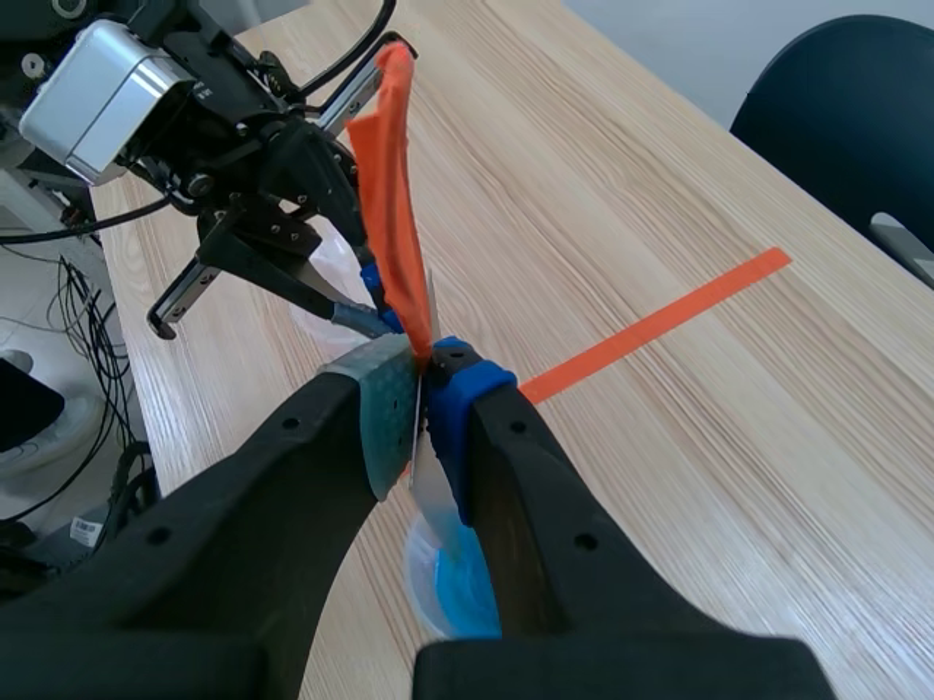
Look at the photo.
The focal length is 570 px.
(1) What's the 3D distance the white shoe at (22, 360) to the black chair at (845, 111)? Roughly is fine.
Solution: about 1.55 m
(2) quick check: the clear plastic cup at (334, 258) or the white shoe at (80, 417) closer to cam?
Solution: the clear plastic cup
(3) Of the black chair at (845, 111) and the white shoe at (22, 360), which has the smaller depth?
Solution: the black chair
